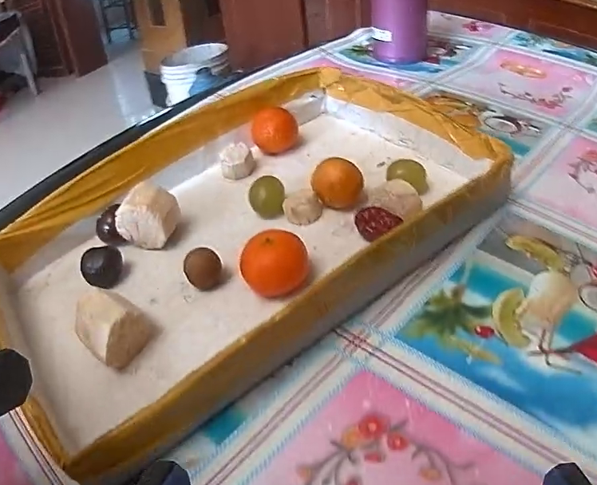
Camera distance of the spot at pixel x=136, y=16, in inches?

Approximately 88.9 in.

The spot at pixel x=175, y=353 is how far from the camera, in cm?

Roughly 23.5 cm.

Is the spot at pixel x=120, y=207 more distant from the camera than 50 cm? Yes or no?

no

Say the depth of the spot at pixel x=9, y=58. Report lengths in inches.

It's 135.5 in away.

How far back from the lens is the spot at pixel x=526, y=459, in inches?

About 6.7 in from the camera.

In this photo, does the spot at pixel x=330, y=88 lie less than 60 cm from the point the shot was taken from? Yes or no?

yes

